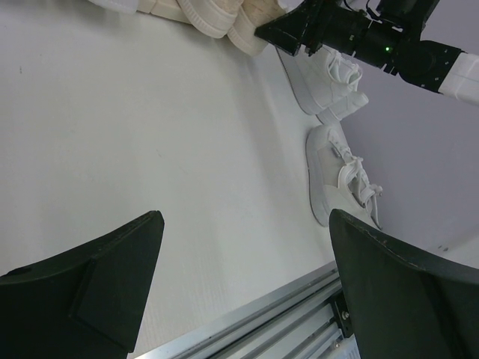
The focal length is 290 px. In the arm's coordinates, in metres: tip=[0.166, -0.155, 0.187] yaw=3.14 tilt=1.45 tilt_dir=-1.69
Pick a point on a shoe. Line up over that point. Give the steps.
Shoe: pixel (213, 16)
Going straight down, the gripper lands at: (106, 272)
Error right in the image ≈ 0.038 m
Error up in the image ≈ 0.356 m
Image right, in the arm's axes = (cos(yaw), sin(yaw)) = (cos(3.14), sin(3.14)) = (-1.000, 0.002)
Image up, in the arm's axes = (-sin(yaw), cos(yaw)) = (-0.002, -1.000)
Move = error right * image right + error up * image up = 0.038 * (-1.000, 0.002) + 0.356 * (-0.002, -1.000) = (-0.039, -0.356) m
New position = tip + move = (0.166, -0.155) + (-0.039, -0.356) = (0.127, -0.511) m
Length of the move = sqrt((-0.039)^2 + (-0.356)^2) = 0.358 m
Lined up already (within 0.02 m)? 0.358 >= 0.02, so no
